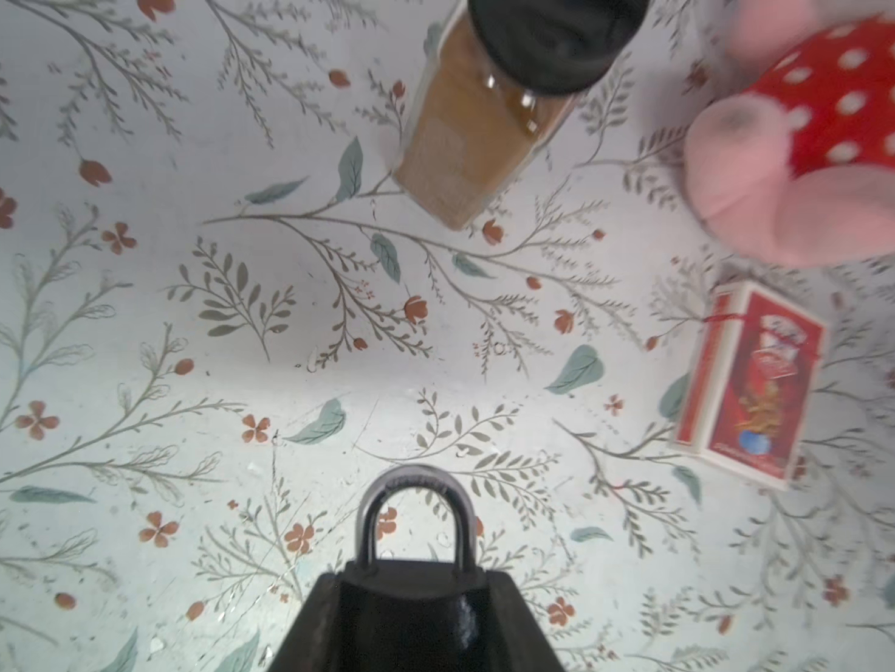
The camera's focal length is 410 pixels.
To place the box at (761,343) at the black padlock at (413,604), the robot would have to move it horizontally to the left in the image.
The spice jar is placed, relative to the box at (761,343), to the left in this shot.
Pushing the spice jar to the box at (761,343) moves it, in depth from the camera, farther
Pushing the box at (761,343) to the black padlock moves it, in depth from the camera, closer
For the spice jar versus the box at (761,343) in the camera frame, the vertical direction is up.
